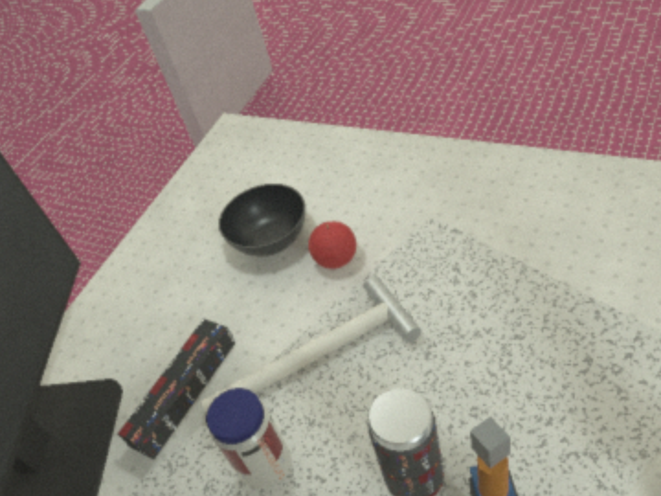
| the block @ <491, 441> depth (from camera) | 574 millimeters |
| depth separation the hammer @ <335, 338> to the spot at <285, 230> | 190 millimeters |
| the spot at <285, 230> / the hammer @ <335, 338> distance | 253 millimeters |
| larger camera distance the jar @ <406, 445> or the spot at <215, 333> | the spot at <215, 333> |
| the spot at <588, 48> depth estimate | 2654 millimeters |
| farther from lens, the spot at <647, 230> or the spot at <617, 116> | the spot at <617, 116> |
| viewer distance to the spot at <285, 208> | 1063 millimeters |
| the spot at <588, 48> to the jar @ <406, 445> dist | 2444 millimeters |
